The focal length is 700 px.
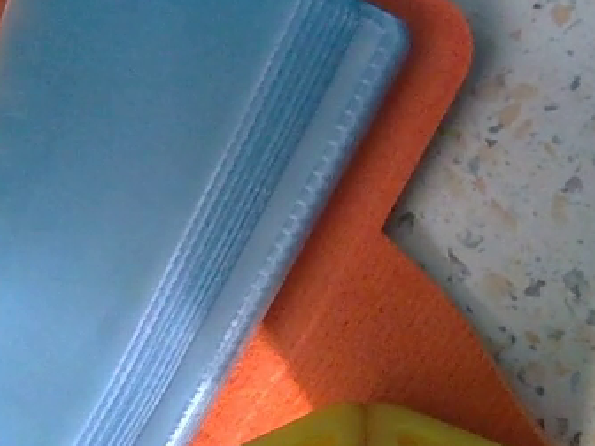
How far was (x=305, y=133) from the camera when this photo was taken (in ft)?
0.283

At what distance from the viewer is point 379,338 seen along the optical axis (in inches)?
3.58

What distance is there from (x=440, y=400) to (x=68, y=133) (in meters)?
0.064

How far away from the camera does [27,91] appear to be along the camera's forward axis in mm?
109

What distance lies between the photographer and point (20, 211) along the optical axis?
0.109 meters

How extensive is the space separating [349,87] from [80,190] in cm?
4.3

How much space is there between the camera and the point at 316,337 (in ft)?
0.308

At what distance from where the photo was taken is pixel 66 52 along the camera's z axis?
0.340ft

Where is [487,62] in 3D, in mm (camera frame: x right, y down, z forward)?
(25, -21, 88)

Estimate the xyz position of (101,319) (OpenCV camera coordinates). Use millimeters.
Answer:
(-27, 13, 98)

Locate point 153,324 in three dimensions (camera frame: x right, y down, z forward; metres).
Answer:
(-0.019, 0.013, 0.095)

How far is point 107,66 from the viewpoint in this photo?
99 mm

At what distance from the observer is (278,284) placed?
3.60 inches

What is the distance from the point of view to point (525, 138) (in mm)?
86

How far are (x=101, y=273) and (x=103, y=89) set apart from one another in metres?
0.026

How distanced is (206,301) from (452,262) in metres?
0.033

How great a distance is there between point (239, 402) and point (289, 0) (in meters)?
0.055

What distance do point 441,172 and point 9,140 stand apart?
0.067 m

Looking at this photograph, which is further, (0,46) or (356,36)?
(0,46)
